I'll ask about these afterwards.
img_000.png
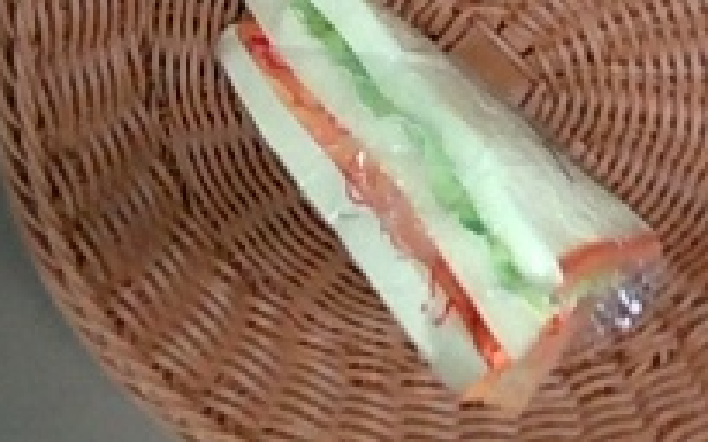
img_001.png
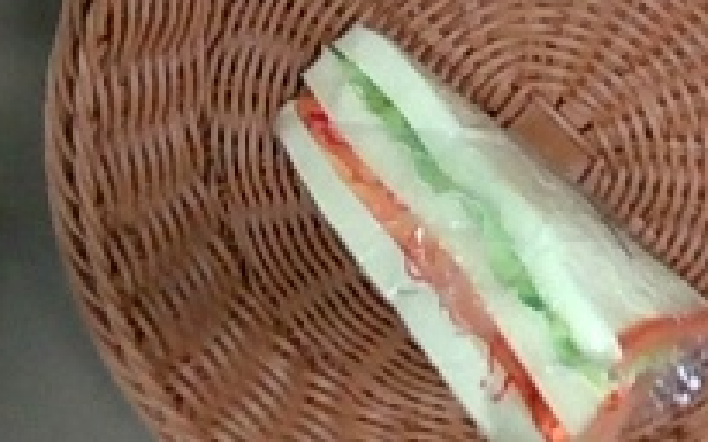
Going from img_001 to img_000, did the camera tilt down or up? down
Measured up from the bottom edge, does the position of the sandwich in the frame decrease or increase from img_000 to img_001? decrease
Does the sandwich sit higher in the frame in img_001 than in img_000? no
